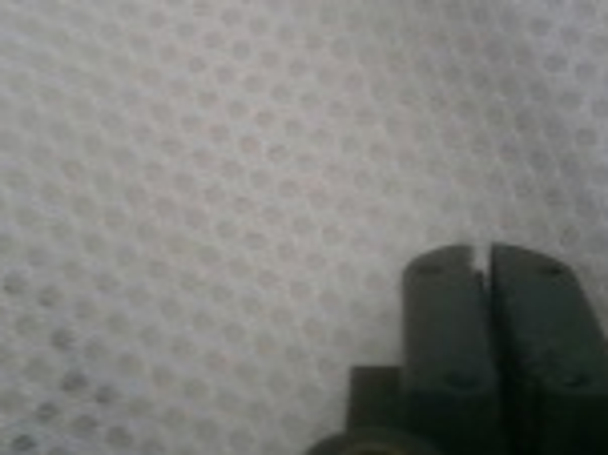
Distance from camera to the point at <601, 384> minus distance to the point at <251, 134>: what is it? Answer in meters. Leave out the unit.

-0.034

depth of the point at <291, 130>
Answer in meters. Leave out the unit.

0.107

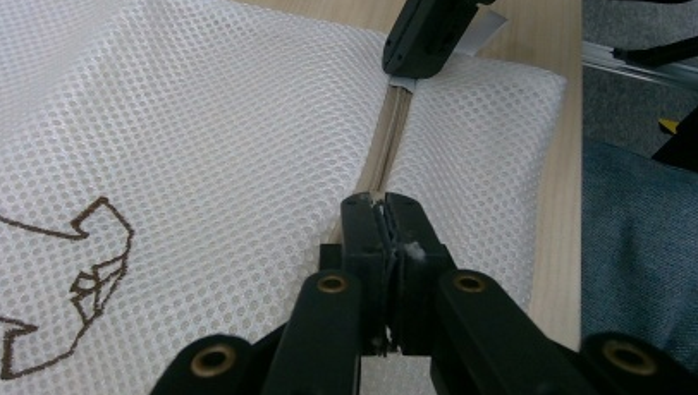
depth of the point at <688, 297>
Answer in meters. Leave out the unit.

0.193

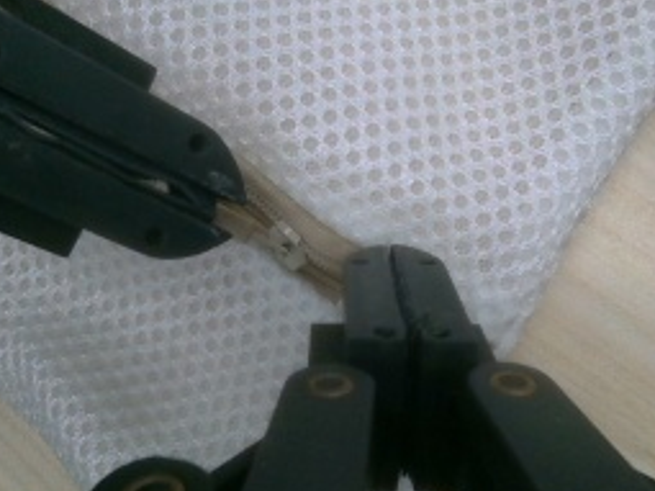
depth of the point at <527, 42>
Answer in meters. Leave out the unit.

0.112

